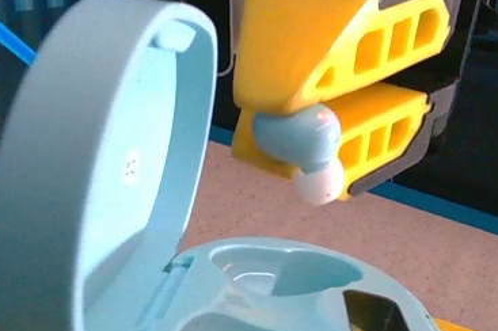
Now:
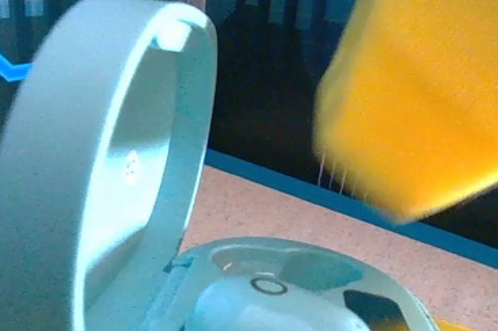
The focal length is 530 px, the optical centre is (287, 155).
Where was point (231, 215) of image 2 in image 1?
[244, 189]
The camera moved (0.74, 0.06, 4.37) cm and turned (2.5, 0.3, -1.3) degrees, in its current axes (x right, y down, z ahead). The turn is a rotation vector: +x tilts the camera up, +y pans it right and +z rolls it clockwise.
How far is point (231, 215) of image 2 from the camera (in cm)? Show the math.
Same point in image 1: (244, 189)
Lens distortion: small
Without the rotation = (244, 189) rotated by (-2.5, -0.3, 1.3) degrees = (240, 211)
Parallax in x = 240 - 231 = 9 px, too small to triangulate
Depth ≈ 66.0 cm
